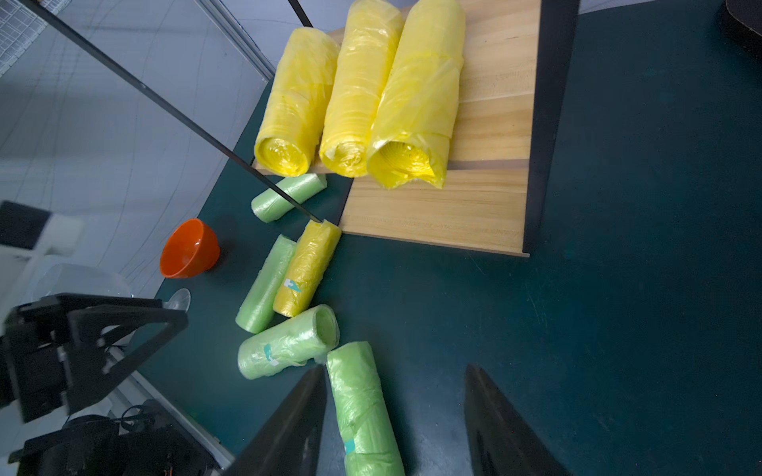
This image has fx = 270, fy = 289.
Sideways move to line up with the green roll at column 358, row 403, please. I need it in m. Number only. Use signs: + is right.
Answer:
-0.034
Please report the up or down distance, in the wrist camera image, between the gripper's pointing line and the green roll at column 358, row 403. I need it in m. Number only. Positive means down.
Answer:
0.182
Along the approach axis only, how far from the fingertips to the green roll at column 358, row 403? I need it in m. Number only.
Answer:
0.113
